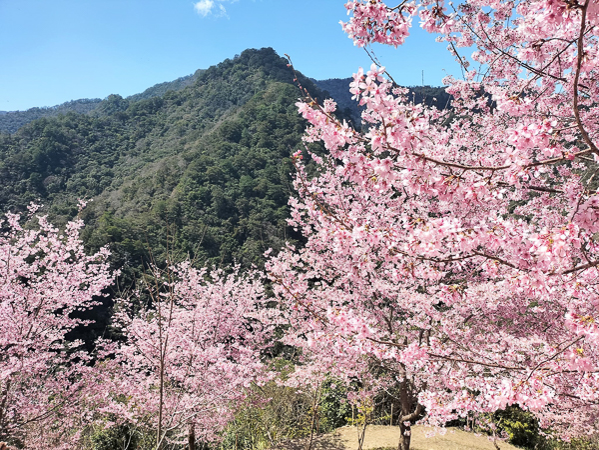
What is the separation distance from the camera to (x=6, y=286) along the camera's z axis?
6762mm

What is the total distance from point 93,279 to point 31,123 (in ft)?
187

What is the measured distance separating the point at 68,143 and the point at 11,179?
43.4ft

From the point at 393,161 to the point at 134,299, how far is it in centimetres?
2286

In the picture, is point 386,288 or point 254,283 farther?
point 254,283

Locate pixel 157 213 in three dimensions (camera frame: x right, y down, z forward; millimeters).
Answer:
(-13190, -1064, 31016)

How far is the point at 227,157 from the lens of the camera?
138ft

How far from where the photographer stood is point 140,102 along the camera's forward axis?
69312 mm

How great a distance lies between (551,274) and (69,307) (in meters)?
9.40

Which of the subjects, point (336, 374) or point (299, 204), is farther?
point (299, 204)

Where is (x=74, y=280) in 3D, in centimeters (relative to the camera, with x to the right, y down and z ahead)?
(-550, 135, 818)

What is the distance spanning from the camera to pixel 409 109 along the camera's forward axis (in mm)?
2199

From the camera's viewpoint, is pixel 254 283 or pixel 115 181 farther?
pixel 115 181

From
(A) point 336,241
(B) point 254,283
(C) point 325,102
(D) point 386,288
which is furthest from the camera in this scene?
(B) point 254,283

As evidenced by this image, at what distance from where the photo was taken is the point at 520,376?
2445 mm

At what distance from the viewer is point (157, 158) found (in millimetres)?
49625

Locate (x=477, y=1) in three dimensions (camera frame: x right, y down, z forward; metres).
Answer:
(2.61, -3.26, 4.89)

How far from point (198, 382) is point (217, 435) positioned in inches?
79.5

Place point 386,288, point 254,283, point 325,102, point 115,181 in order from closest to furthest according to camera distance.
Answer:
point 325,102 → point 386,288 → point 254,283 → point 115,181

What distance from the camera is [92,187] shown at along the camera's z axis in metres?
43.2

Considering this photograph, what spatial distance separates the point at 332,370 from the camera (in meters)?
6.09

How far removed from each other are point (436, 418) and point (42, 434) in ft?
22.8

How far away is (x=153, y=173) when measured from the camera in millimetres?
42125
